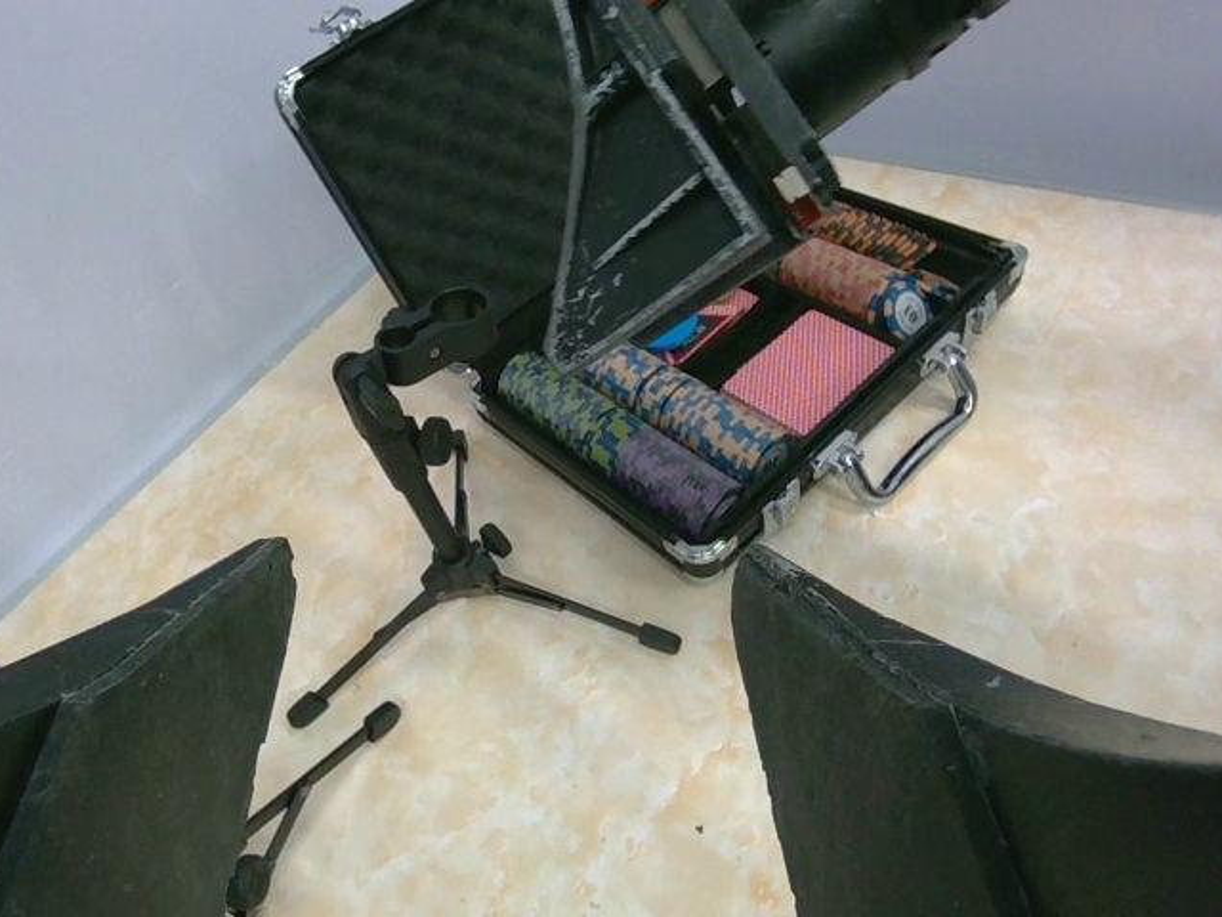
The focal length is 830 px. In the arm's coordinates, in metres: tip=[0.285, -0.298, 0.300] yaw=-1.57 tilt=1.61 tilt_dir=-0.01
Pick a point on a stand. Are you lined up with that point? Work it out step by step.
Stand: at (331, 763)
Where the gripper would land if it went straight down: below the picture
Offset right in the picture ~ -0.159 m
Offset up in the picture ~ 0.080 m
Picture right, in the arm's axes = (cos(yaw), sin(yaw)) = (cos(-1.57), sin(-1.57)) = (0.001, -1.000)
Picture up, in the arm's axes = (-sin(yaw), cos(yaw)) = (1.000, 0.001)
Move = offset right * picture right + offset up * picture up = -0.159 * (0.001, -1.000) + 0.080 * (1.000, 0.001) = (0.080, 0.159) m
New position = tip + move = (0.285, -0.298) + (0.080, 0.159) = (0.365, -0.139) m
Length of the move = sqrt(0.080**2 + 0.159**2) = 0.178 m
Lined up (within 0.02 m)? 0.178 >= 0.02, so no
